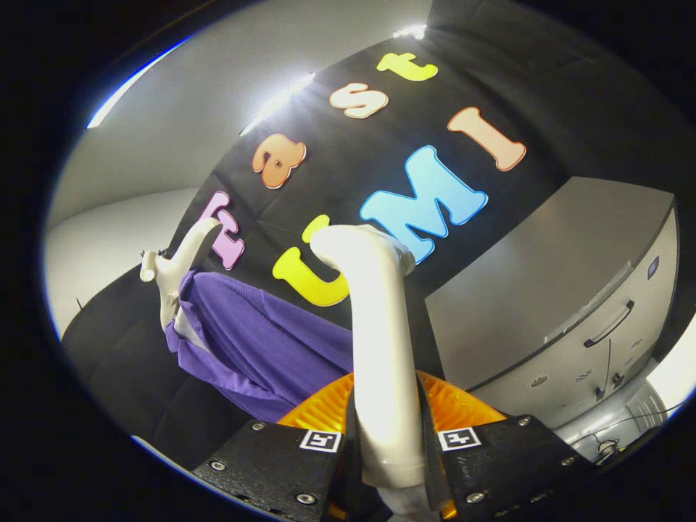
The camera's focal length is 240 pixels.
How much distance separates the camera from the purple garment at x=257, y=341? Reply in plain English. 35.1 centimetres from the camera.
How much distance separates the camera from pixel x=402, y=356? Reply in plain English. 11.0 centimetres from the camera.
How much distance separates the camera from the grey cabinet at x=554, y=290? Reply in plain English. 25.5 centimetres from the camera.
